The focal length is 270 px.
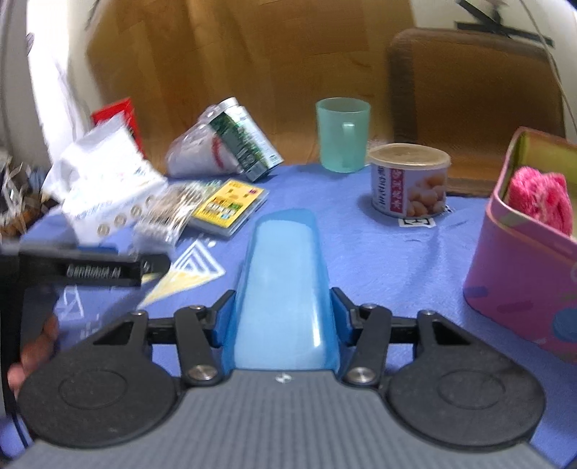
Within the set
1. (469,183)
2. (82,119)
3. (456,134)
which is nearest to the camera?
(469,183)

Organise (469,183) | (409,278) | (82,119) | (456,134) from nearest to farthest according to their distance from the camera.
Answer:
(409,278)
(469,183)
(456,134)
(82,119)

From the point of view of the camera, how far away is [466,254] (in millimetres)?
168

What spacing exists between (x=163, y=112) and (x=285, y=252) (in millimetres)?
555

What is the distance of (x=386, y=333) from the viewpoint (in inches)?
2.97

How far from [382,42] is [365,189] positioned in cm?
27.4

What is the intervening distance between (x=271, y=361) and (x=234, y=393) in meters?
0.038

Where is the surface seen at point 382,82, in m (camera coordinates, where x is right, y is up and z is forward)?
(0.171, 0.251, 0.380)

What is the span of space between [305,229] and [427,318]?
0.094 metres

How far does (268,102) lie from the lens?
0.461 meters

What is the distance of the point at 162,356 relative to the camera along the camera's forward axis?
0.130 m

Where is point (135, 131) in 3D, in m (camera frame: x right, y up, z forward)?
(-0.293, 0.200, 0.456)

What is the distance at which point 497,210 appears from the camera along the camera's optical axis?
0.103m

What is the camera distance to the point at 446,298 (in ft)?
0.456

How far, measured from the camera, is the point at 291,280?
0.403 feet

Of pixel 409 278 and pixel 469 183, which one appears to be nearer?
pixel 409 278

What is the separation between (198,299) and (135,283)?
4.9 cm

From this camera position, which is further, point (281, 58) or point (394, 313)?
point (281, 58)

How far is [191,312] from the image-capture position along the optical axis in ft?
0.298

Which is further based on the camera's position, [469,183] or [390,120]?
[390,120]

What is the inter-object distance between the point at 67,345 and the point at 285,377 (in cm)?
19.8

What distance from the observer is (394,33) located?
0.323 meters

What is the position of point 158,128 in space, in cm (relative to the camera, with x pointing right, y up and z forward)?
(-29.0, 24.3, 55.8)
